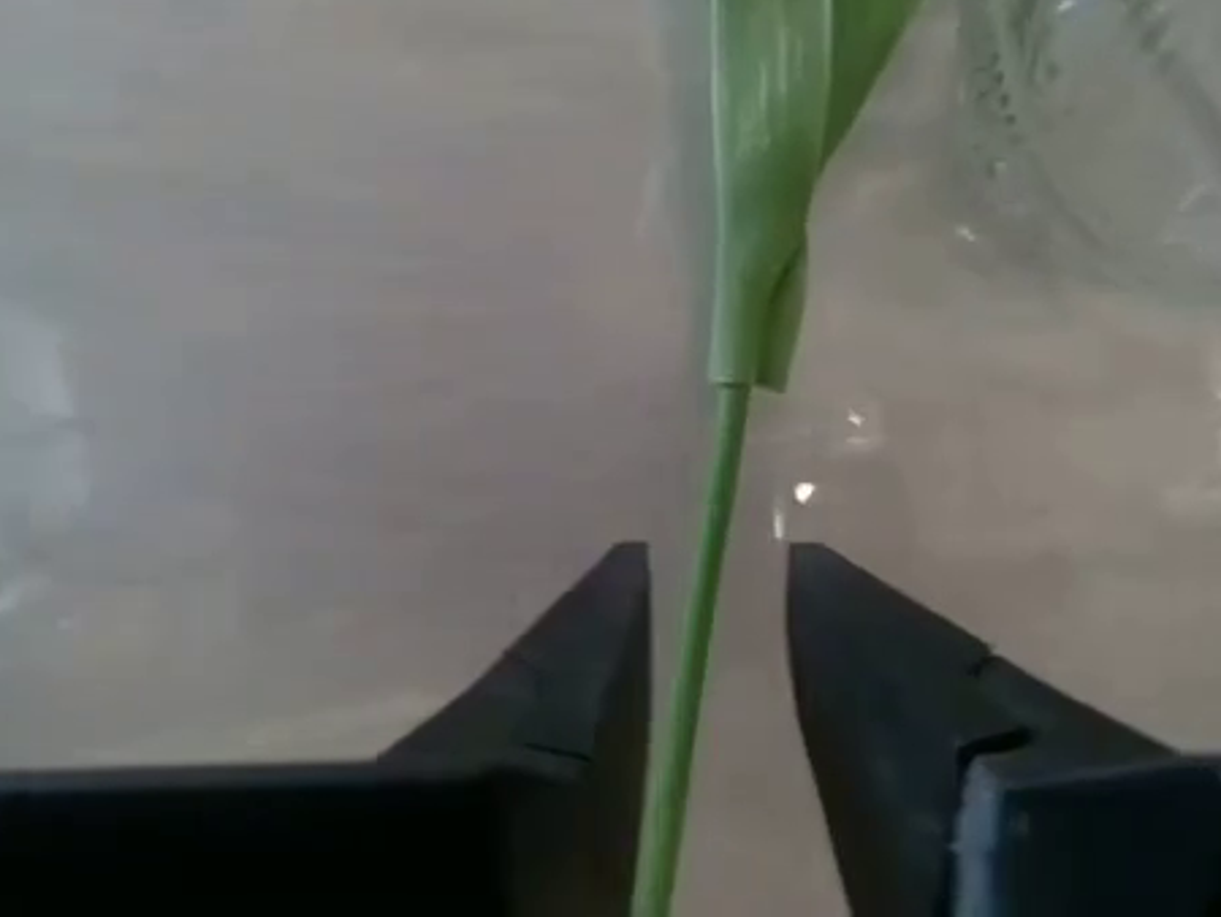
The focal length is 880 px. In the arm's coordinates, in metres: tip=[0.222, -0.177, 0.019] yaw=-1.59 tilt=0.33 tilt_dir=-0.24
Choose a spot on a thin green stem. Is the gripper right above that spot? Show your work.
Thin green stem: pixel (671, 752)
Going straight down, the gripper lands at: (719, 551)
Error right in the picture: about -0.007 m
Error up in the picture: about -0.029 m
Picture right, in the arm's axes = (cos(yaw), sin(yaw)) = (cos(-1.59), sin(-1.59)) = (-0.019, -1.000)
Picture up, in the arm's axes = (-sin(yaw), cos(yaw)) = (1.000, -0.019)
Move = error right * picture right + error up * picture up = -0.007 * (-0.019, -1.000) + (-0.029) * (1.000, -0.019) = (-0.029, 0.008) m
Target = tip + move = (0.222, -0.177) + (-0.029, 0.008) = (0.193, -0.169) m
Distance to move = sqrt((-0.029)^2 + 0.008^2) = 0.030 m
Lined up (within 0.02 m)? 0.030 >= 0.02, so no
